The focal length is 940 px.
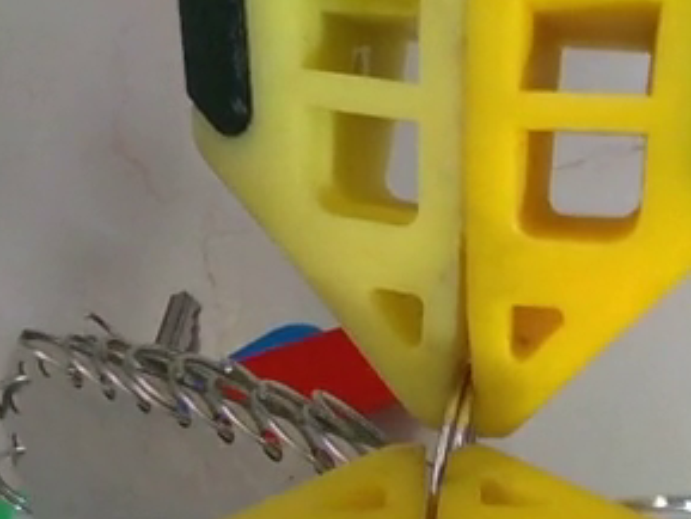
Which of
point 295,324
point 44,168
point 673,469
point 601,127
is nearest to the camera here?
point 601,127

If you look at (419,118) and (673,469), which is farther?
(673,469)

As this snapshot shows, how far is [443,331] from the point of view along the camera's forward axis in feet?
0.280

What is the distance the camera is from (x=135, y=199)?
0.832 ft

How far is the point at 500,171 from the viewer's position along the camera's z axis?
76mm

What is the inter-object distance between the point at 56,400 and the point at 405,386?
89 mm

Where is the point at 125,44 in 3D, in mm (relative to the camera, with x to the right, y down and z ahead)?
(-68, -67, 292)

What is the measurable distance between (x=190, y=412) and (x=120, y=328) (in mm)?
97

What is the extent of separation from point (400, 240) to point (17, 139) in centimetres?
22.7

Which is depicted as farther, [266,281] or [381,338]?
[266,281]

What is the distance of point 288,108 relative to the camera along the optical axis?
0.080 meters

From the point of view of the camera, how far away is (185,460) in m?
0.144

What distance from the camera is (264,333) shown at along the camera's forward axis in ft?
0.714

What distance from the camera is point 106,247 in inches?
9.76

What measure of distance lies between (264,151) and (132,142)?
0.192m

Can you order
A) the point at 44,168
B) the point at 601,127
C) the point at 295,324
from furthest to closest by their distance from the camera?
1. the point at 44,168
2. the point at 295,324
3. the point at 601,127

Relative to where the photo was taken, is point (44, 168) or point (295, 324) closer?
point (295, 324)

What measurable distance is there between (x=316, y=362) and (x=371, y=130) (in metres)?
0.109

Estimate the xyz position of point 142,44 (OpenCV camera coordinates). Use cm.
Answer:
(-6.2, -6.6, 28.9)

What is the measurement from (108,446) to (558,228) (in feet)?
0.324

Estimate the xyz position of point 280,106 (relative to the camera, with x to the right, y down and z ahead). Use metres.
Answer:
(-0.005, -0.013, 0.080)

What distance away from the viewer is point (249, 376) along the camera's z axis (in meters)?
0.134

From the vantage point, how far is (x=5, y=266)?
256 millimetres
